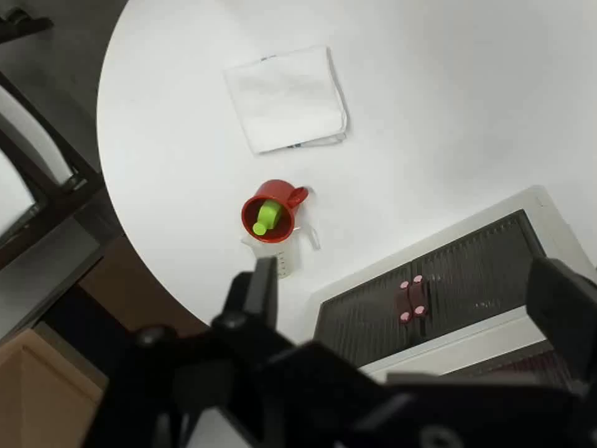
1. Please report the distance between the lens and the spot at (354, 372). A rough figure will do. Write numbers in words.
Nine centimetres
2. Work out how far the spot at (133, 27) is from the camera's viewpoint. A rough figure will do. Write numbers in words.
Seventy-two centimetres
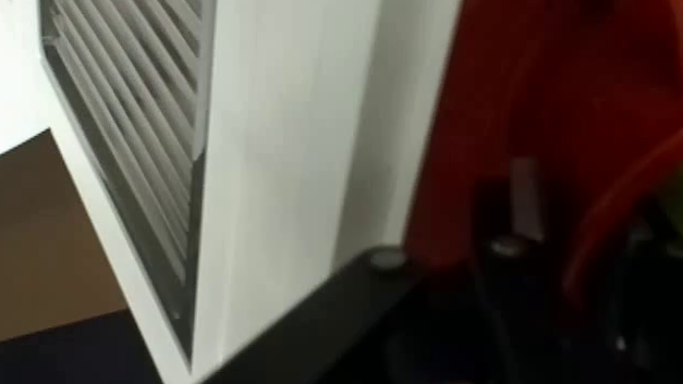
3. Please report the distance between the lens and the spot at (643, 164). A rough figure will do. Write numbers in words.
Fourteen centimetres
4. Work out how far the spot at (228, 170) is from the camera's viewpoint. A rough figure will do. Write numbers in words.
Nineteen centimetres
